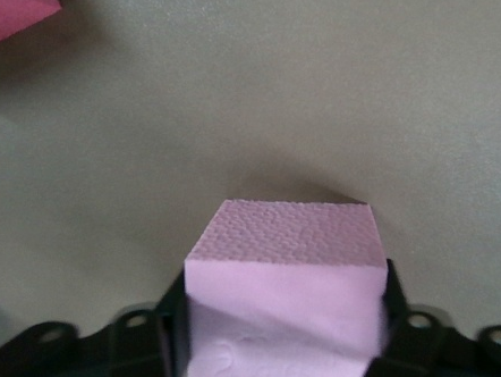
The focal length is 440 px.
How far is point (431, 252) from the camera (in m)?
0.19
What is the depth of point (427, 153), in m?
0.18
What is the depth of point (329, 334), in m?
0.13
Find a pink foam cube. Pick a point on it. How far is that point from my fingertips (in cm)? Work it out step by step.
Where the fingertips would meet: at (290, 296), depth ≈ 16.4 cm
Pink foam cube: at (287, 277), depth ≈ 12.5 cm
Ahead = object depth - fingertip depth = 12.5 - 16.4 = -3.9 cm
Right of the fingertips ≈ 0.2 cm
Down from the fingertips ≈ -2.0 cm
Distance = √(ahead² + right² + down²) = √((-3.9)² + 0.2² + (-2.0)²) = 4.4 cm
